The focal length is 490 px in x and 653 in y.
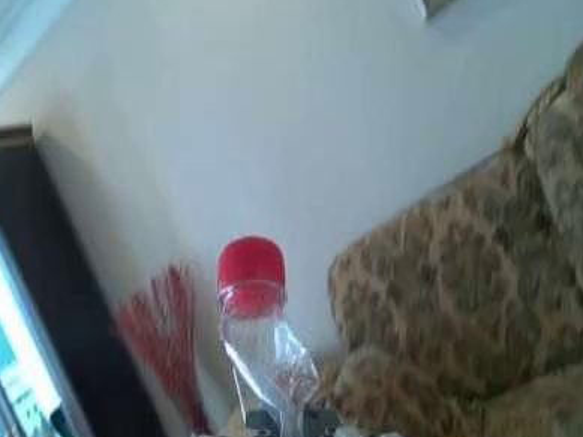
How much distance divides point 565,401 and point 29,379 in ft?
7.07

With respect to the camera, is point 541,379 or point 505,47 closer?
point 541,379

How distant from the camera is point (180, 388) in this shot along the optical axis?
214.0cm

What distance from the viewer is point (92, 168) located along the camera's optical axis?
7.840 feet

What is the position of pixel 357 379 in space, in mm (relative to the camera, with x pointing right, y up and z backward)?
(178, -332, -1326)

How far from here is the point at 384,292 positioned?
1.68 meters

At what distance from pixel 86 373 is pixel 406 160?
158.0 centimetres

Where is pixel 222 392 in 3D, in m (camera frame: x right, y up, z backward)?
(-0.341, -0.640, -2.317)

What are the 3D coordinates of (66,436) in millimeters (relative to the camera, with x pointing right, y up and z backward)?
(-1051, -762, -2140)

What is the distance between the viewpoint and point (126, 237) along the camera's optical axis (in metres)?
2.38

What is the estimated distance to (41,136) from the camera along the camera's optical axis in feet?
8.07

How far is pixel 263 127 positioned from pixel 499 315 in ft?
3.51

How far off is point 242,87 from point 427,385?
1189 mm

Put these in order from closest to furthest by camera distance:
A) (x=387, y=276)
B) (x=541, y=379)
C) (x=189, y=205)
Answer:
(x=541, y=379) → (x=387, y=276) → (x=189, y=205)

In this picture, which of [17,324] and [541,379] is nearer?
[541,379]

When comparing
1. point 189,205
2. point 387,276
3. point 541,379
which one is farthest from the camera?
point 189,205

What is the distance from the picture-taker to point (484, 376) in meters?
1.55

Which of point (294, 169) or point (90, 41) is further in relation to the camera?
point (90, 41)

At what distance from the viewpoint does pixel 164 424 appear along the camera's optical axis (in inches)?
95.80

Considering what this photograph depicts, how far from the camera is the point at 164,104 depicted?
221.2 centimetres

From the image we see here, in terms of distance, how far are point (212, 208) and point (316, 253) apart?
509mm

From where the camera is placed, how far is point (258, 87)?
2.06 m

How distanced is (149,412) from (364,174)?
140.0 centimetres
